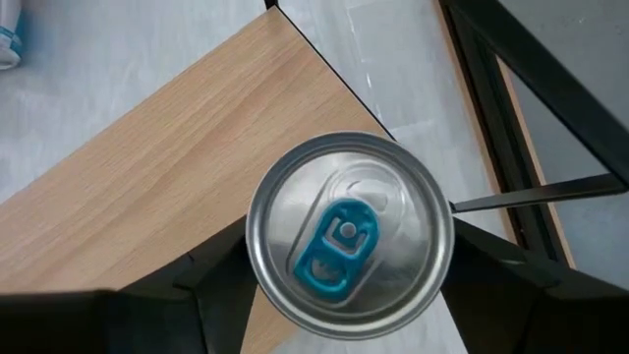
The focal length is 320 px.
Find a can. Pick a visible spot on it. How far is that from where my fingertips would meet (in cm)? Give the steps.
Where the fingertips would meet: pixel (343, 230), depth ~ 10.9 cm
Can: pixel (350, 229), depth ~ 8.0 cm
Ahead = object depth - fingertip depth = 8.0 - 10.9 = -2.9 cm
Right of the fingertips ~ -0.1 cm
Down from the fingertips ~ -0.5 cm
Straight-line distance = sqrt(ahead**2 + right**2 + down**2) = sqrt((-2.9)**2 + (-0.1)**2 + (-0.5)**2) = 2.9 cm
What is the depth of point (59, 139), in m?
0.285
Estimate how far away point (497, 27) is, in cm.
8.6
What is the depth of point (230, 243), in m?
0.079
